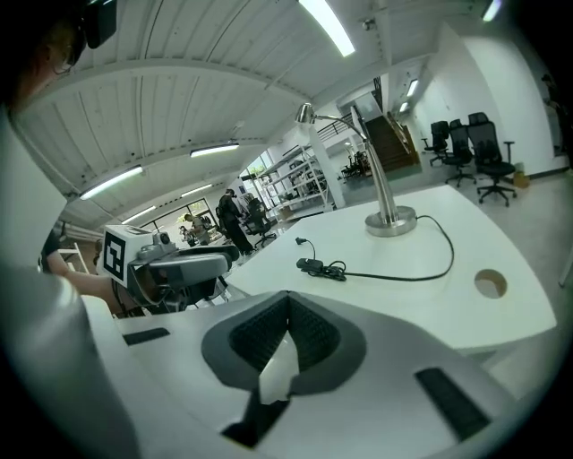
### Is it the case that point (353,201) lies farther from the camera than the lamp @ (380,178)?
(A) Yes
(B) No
(A) Yes

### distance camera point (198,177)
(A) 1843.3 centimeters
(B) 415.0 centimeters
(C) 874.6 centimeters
(B) 415.0 centimeters

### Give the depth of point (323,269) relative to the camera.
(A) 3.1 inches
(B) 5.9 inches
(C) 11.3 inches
(C) 11.3 inches

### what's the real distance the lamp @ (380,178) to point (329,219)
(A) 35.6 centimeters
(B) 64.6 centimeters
(A) 35.6 centimeters

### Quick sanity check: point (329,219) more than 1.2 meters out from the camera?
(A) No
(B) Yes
(A) No

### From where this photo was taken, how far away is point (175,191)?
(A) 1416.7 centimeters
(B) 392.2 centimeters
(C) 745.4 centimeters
(B) 392.2 centimeters

